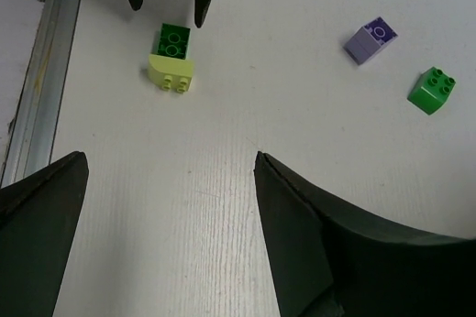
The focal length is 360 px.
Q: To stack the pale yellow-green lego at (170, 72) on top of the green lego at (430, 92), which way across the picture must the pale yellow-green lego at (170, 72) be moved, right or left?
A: Right
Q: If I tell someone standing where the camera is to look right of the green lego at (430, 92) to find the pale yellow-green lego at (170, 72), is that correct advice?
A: No
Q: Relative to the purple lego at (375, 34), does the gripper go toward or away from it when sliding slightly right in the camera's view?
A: Toward
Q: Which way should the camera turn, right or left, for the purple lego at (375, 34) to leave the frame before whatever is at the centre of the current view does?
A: Left
